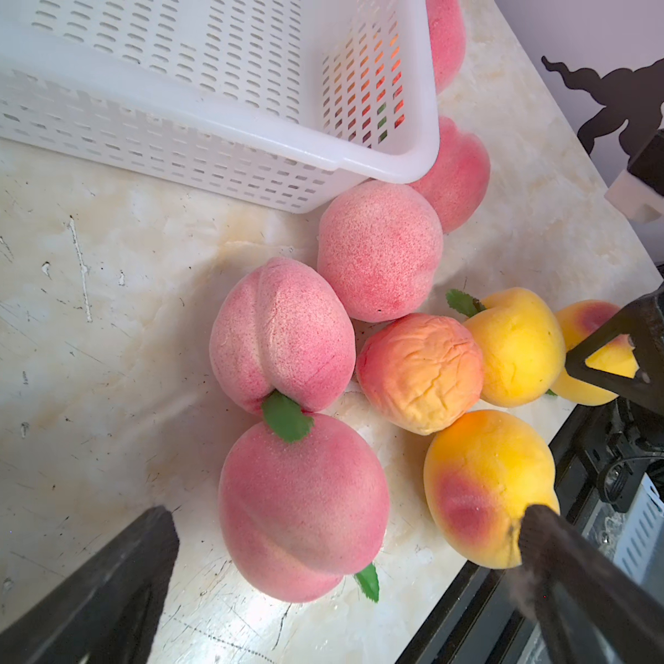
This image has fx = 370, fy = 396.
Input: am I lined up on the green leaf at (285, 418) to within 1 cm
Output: nope
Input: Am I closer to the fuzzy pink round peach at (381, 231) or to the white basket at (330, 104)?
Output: the fuzzy pink round peach
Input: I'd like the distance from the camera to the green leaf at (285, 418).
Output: ~15.6 cm
